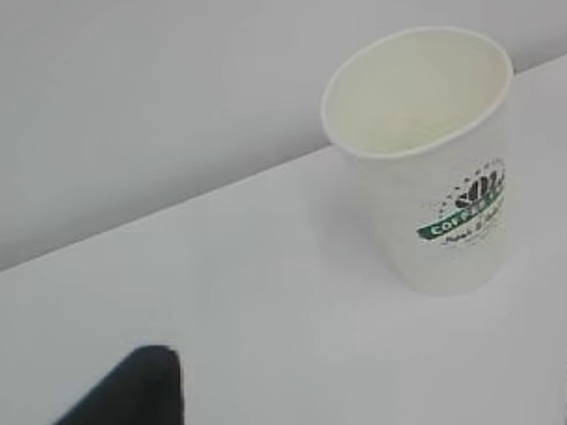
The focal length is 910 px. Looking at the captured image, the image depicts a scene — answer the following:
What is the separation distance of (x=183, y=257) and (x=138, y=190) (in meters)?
0.071

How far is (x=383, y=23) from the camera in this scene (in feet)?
1.766

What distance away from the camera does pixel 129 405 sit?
0.102 metres

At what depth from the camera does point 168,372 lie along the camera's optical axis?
0.113 m

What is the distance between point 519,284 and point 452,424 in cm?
8.4

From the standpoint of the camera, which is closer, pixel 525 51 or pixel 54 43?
pixel 54 43

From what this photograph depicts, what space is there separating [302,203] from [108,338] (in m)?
0.131

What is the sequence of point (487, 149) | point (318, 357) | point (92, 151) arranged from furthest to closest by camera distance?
1. point (92, 151)
2. point (318, 357)
3. point (487, 149)

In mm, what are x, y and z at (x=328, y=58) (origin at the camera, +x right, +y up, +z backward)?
(27, 93, -547)

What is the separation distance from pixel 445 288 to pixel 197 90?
190 millimetres

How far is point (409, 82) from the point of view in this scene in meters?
0.442

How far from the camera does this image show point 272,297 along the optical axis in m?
0.494

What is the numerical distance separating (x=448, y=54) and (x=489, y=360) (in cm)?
14.7

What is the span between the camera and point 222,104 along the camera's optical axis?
0.550 m

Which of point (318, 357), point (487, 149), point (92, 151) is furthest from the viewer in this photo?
point (92, 151)

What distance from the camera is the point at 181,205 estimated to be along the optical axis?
1.852 feet

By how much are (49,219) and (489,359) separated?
29.1 centimetres

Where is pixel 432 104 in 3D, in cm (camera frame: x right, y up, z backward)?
(7.4, 5.4, -45.0)

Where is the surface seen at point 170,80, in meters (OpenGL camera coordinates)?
(-0.065, 0.076, -0.528)

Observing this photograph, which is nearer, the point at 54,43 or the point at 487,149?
the point at 487,149

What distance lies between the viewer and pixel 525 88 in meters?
0.555

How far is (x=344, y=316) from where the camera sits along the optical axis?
47.2 cm
